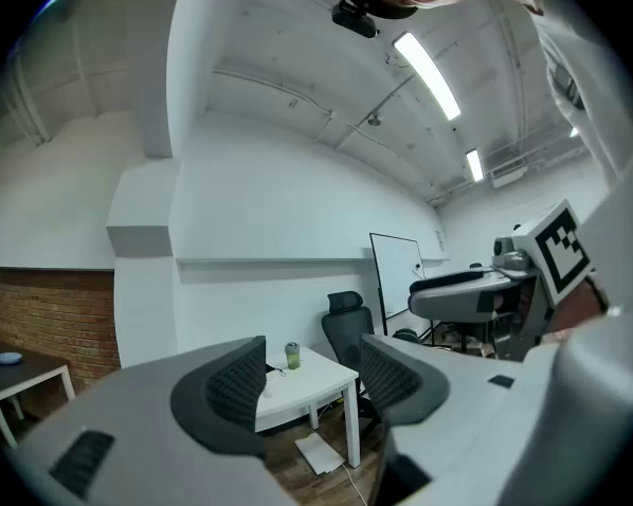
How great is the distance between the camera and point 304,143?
1.726 metres

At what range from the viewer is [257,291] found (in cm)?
117.4

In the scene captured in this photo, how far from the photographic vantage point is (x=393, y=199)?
8.190 feet

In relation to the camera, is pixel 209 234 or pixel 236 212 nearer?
pixel 209 234

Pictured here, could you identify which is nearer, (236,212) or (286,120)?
(236,212)

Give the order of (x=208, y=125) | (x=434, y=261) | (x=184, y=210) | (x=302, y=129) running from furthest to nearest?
1. (x=434, y=261)
2. (x=302, y=129)
3. (x=208, y=125)
4. (x=184, y=210)

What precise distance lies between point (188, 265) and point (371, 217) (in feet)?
6.437

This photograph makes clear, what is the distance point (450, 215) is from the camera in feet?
12.276

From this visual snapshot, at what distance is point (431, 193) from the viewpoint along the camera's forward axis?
333.0cm

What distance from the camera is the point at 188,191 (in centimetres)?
93.9

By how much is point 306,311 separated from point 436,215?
4645 mm

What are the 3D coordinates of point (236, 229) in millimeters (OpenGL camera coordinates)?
(-569, 173, -1066)

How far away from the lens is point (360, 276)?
5.851ft

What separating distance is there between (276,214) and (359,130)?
5.243 ft

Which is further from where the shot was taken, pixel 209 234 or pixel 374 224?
pixel 374 224

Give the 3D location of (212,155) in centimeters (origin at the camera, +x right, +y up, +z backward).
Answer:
(-87.6, 83.9, -109.6)

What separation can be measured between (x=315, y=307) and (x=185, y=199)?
135.5cm

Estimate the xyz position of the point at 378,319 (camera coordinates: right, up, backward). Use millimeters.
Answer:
(745, -791, -1763)

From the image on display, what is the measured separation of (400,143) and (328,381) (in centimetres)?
304.4

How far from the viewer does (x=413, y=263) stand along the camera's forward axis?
197.8 cm

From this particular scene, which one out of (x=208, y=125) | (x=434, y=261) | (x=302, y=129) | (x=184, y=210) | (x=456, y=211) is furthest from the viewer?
(x=456, y=211)

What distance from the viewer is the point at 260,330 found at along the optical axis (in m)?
1.098

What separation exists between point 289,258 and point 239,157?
101.8cm
